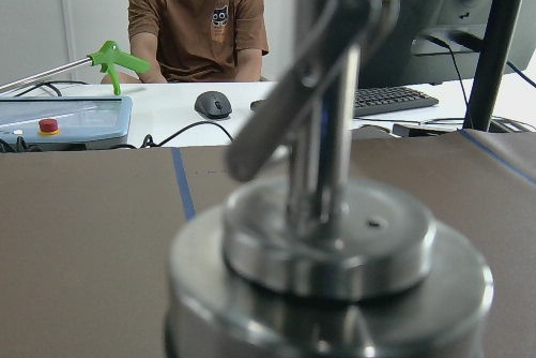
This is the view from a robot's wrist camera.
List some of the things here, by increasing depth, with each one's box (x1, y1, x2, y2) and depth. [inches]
- red push button: [39, 118, 59, 135]; 32.0 in
- black computer mouse: [195, 91, 232, 120]; 40.8 in
- black keyboard: [353, 87, 439, 118]; 44.9 in

